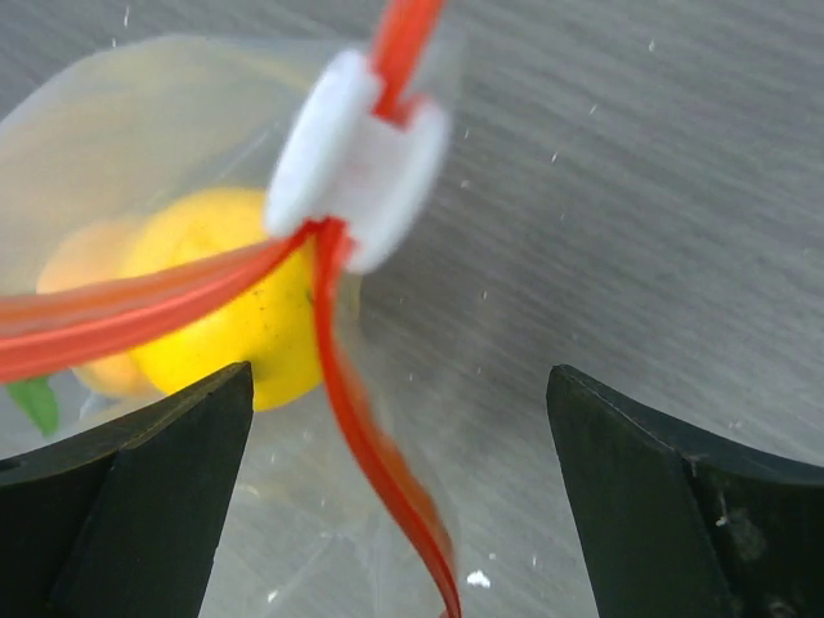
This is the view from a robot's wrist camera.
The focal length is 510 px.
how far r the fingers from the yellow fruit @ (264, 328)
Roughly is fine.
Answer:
2 inches
